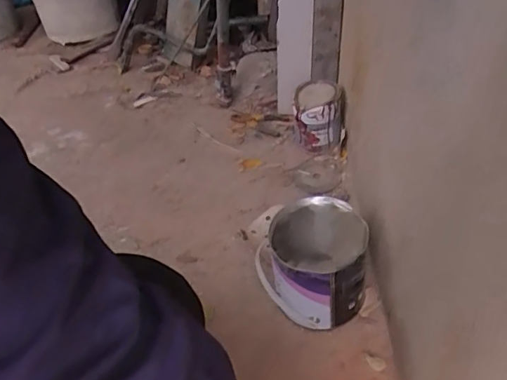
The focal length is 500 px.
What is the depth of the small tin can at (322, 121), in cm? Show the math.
Edge pixels: (319, 80), (319, 152)
Actual size ≈ 16.4 cm
Size in pixels = 152 − 80 = 72 px
Distance from the camera = focal length × actual size ÷ size in pixels = 500 × 16.4 ÷ 72 = 113.9 cm
